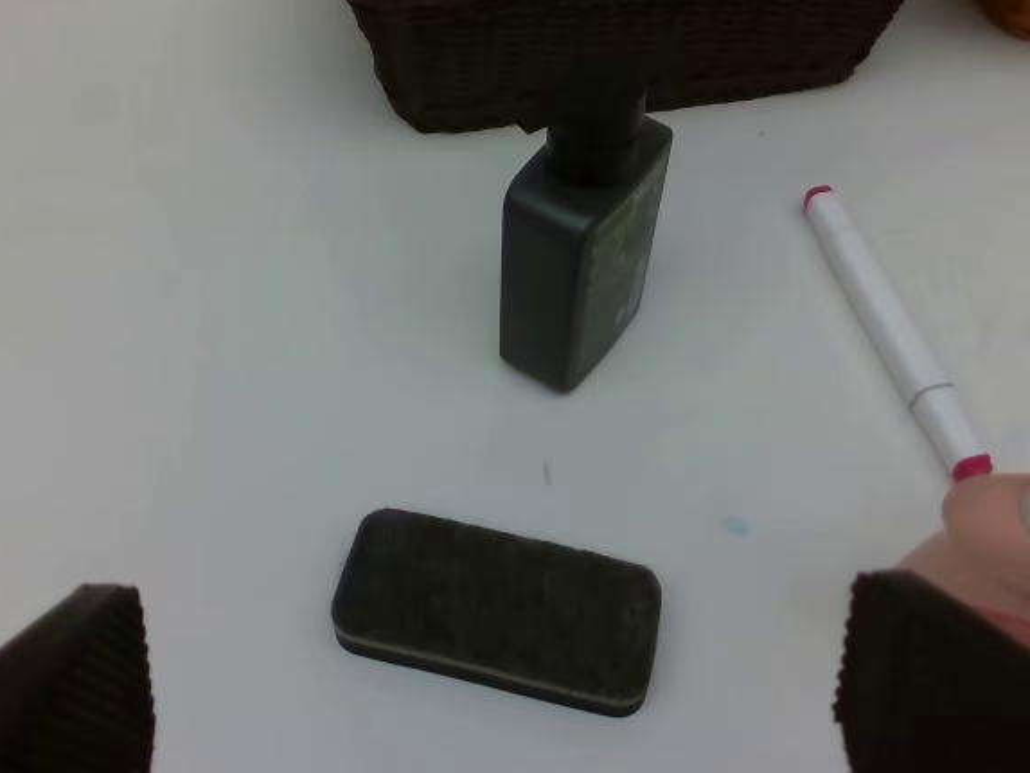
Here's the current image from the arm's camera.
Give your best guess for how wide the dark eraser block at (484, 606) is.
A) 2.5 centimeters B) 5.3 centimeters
B

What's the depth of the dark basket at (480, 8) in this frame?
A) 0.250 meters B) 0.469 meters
B

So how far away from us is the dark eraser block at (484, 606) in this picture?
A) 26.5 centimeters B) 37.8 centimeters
B

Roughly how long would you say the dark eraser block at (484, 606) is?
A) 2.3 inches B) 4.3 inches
B

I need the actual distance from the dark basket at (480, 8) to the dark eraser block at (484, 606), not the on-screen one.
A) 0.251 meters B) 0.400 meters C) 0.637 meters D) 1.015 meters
A

